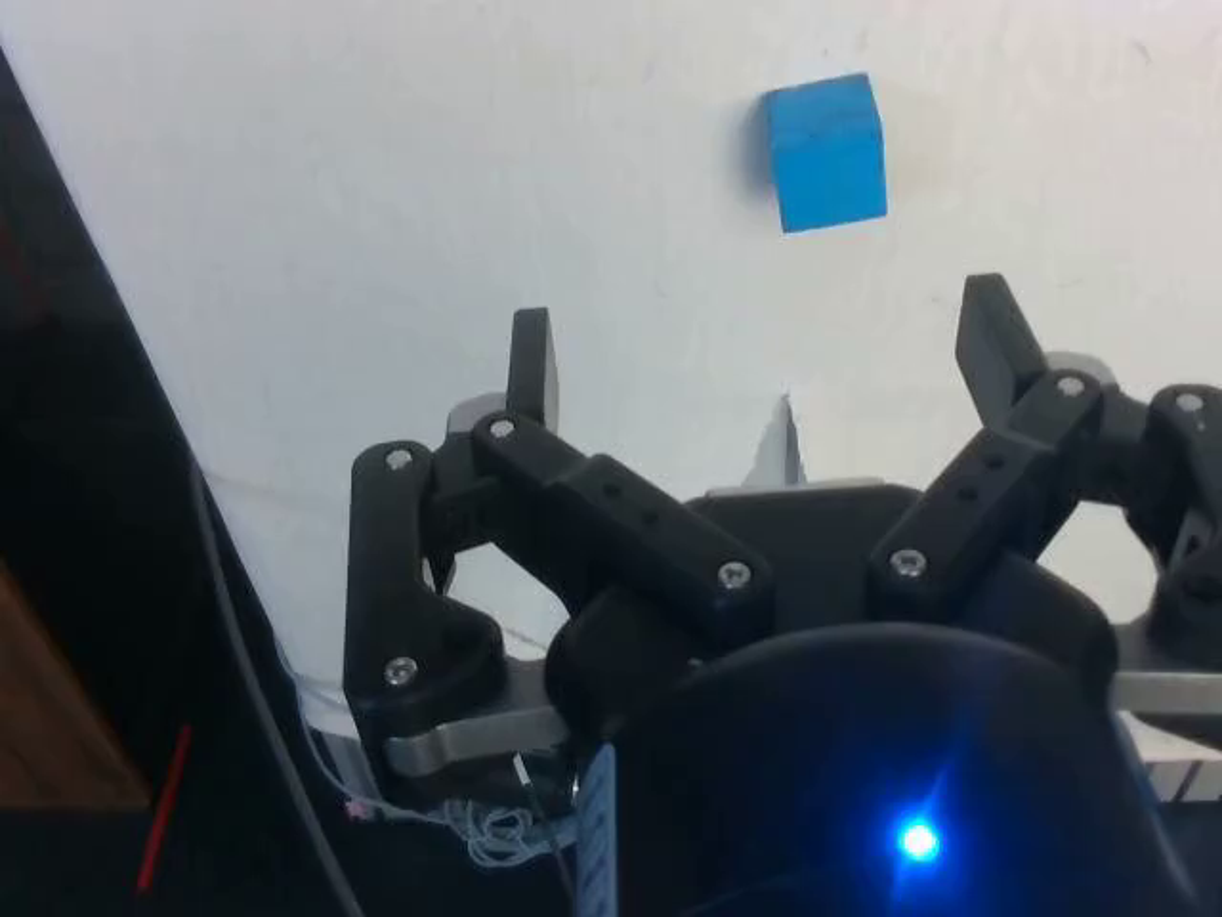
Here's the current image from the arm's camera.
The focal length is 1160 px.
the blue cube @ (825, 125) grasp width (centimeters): 5.0
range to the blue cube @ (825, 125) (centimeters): 52.8
